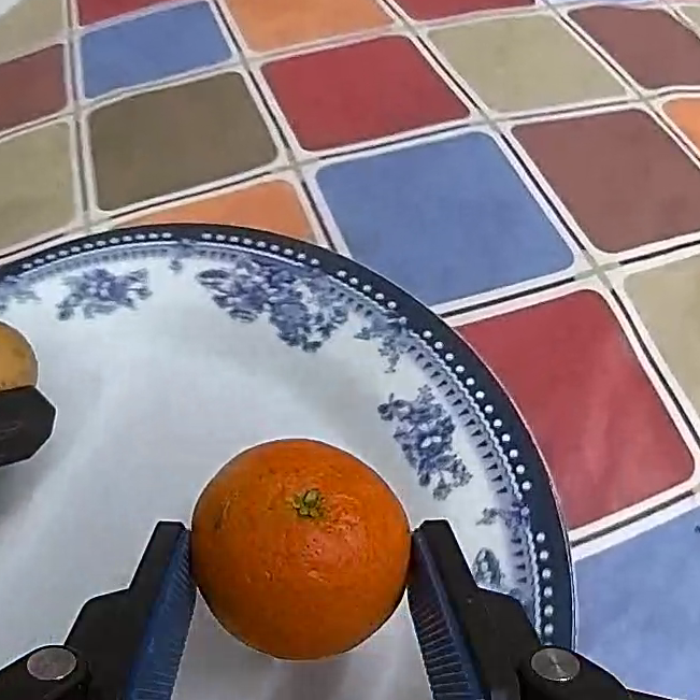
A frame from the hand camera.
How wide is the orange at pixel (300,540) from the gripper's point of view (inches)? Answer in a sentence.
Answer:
I'd say 1.5 inches.
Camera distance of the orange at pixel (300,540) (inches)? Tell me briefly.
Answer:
About 4.1 inches from the camera.
